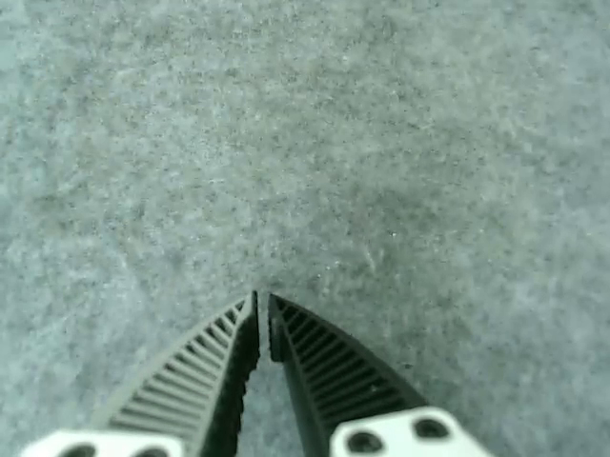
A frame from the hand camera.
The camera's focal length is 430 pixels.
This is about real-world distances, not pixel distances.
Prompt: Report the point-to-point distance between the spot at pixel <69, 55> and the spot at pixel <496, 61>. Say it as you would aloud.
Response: one hundred sixty-six millimetres

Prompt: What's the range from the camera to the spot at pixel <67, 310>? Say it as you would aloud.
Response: one hundred forty millimetres

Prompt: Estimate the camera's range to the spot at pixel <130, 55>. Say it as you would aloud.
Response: one hundred sixty-six millimetres

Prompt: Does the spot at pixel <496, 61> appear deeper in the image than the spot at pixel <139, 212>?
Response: yes

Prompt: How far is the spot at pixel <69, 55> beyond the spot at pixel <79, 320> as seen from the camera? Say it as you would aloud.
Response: twenty-four millimetres

